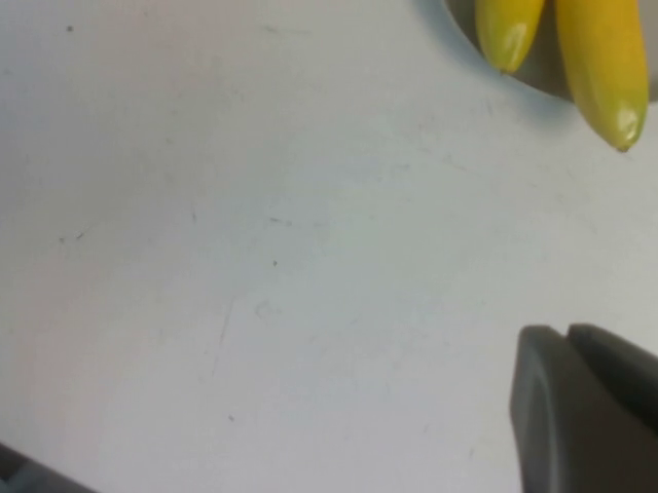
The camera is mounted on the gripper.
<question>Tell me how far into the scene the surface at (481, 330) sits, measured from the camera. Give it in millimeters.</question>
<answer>345 millimetres</answer>
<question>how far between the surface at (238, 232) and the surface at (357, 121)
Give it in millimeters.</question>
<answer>94 millimetres</answer>
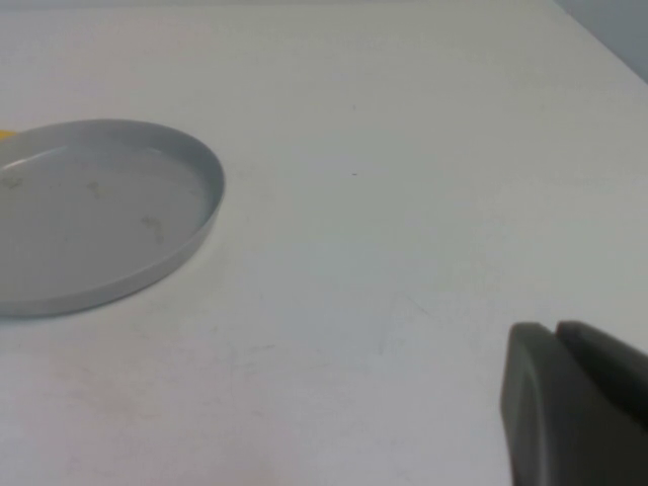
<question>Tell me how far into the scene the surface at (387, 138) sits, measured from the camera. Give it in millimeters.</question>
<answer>488 millimetres</answer>
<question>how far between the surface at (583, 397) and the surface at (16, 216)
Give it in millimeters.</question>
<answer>384 millimetres</answer>
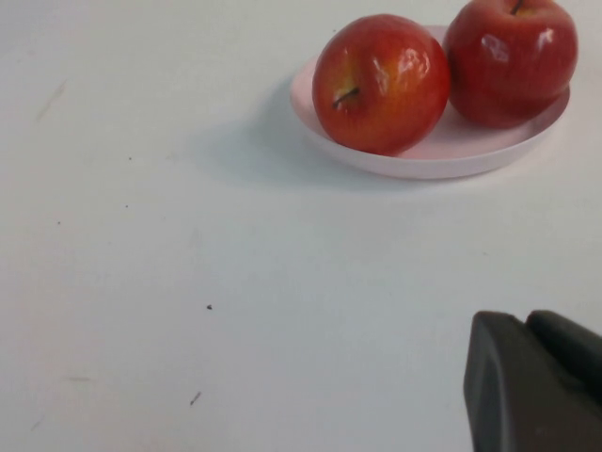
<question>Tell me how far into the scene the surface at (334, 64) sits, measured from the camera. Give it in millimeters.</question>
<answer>317 millimetres</answer>
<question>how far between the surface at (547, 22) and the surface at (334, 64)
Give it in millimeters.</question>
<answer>120 millimetres</answer>
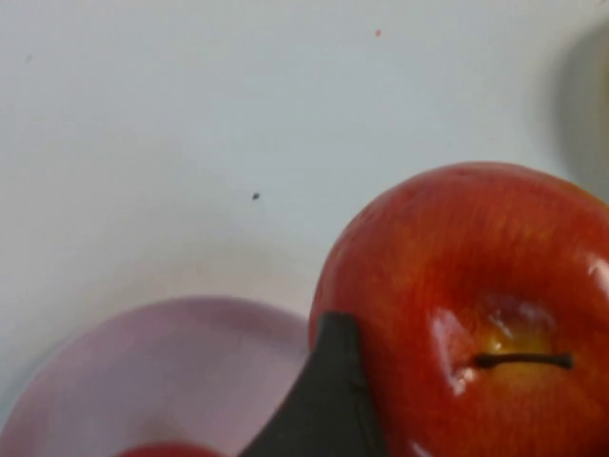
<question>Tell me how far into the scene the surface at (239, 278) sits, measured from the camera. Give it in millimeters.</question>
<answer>265 millimetres</answer>
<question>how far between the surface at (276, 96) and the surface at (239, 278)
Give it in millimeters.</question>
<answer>89 millimetres</answer>
